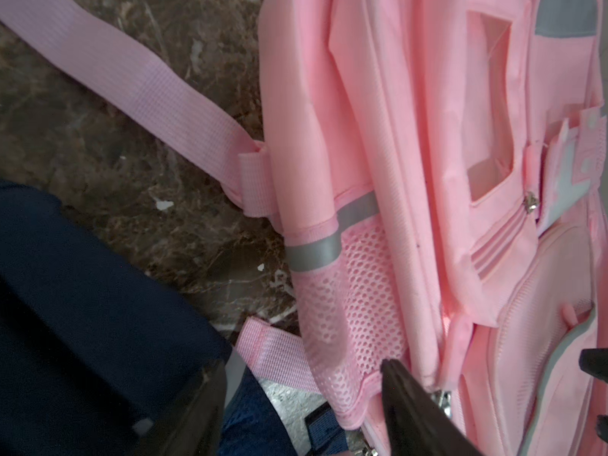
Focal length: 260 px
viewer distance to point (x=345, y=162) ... 11.0 cm
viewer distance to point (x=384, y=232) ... 11.5 cm
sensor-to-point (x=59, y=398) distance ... 7.7 cm
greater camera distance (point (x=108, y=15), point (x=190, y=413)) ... Point (x=108, y=15)
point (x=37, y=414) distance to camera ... 7.3 cm
